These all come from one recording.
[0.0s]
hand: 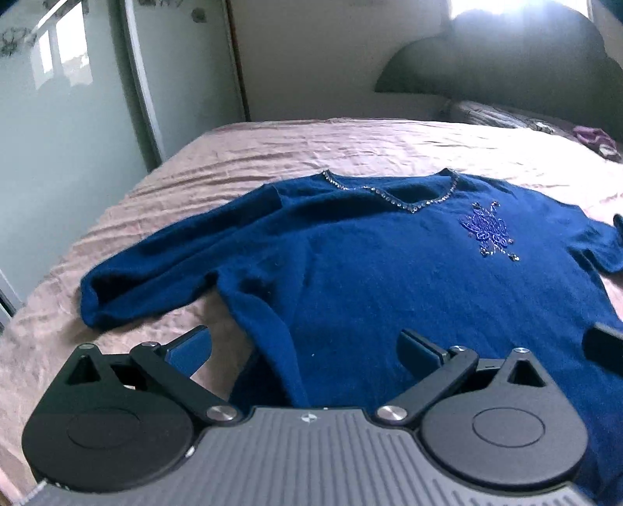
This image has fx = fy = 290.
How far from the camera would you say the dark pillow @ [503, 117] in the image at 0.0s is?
80.2 centimetres

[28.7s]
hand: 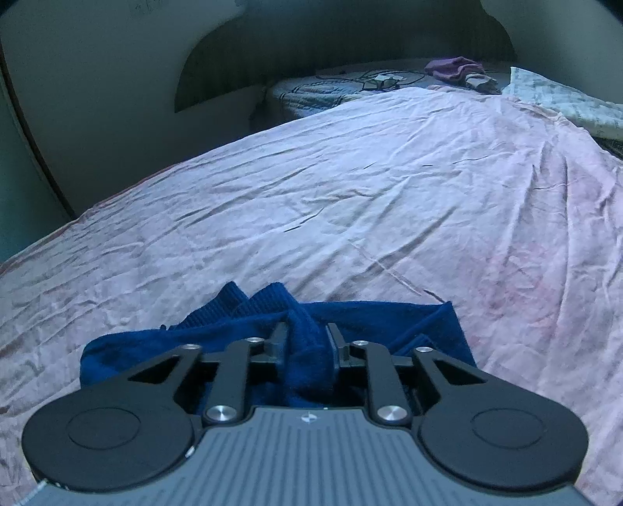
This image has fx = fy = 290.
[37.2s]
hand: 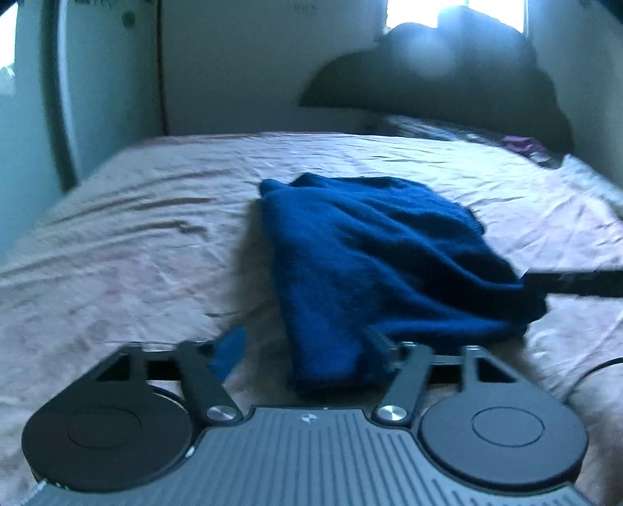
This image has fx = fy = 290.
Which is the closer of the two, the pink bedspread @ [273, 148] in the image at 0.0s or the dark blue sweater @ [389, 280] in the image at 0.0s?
the dark blue sweater

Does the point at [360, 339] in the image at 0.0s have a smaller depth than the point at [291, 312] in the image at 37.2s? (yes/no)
no

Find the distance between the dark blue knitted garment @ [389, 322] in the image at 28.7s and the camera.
16.6 centimetres

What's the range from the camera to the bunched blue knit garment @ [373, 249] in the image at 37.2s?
20.5 centimetres

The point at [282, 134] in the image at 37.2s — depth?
63.3 centimetres

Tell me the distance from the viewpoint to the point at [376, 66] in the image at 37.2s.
119.3 centimetres

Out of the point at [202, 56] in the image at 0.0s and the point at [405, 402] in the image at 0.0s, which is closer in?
the point at [405, 402] in the image at 0.0s

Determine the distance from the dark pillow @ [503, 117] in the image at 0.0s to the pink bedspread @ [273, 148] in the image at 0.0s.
89.8 centimetres

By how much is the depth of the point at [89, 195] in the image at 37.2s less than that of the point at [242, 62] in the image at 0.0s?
93.4 centimetres

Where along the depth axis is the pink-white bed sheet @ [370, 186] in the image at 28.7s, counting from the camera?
29.3 centimetres

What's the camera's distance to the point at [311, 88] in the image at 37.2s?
125.8 centimetres

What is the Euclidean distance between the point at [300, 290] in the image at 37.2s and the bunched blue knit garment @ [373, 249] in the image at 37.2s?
7.0 centimetres

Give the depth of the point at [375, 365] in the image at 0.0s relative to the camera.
16.9 centimetres

